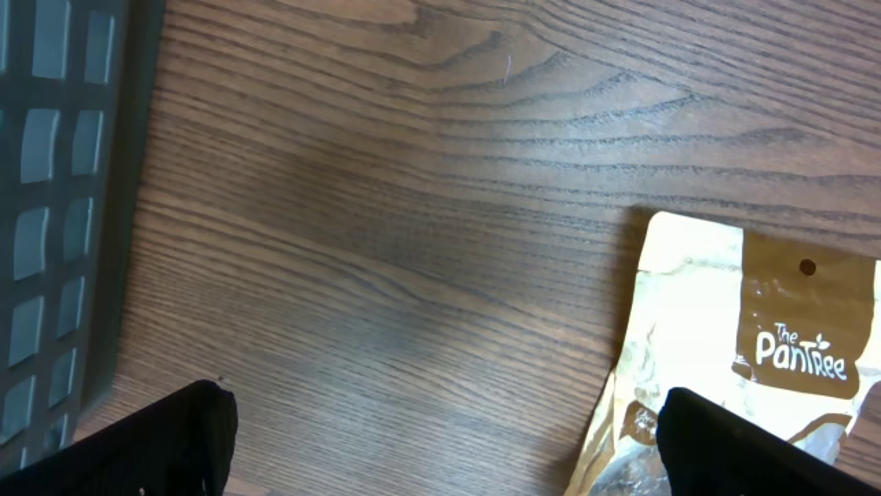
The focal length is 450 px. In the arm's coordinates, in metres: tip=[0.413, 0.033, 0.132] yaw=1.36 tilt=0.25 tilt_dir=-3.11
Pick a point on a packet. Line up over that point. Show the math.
Packet: pixel (753, 332)
Spot straight below the gripper: (457, 257)
Error right in the image ≈ 0.129 m
Error up in the image ≈ -0.020 m
Image right, in the arm's axes = (cos(yaw), sin(yaw)) = (cos(1.36), sin(1.36)) = (0.209, 0.978)
Image up, in the arm's axes = (-sin(yaw), cos(yaw)) = (-0.978, 0.209)
Move = error right * image right + error up * image up = 0.129 * (0.209, 0.978) + (-0.020) * (-0.978, 0.209) = (0.047, 0.122) m
New position = tip + move = (0.413, 0.033) + (0.047, 0.122) = (0.460, 0.155) m
Length of the move = sqrt(0.047^2 + 0.122^2) = 0.131 m
Lined up before moving (within 0.02 m)? 0.131 >= 0.02, so no
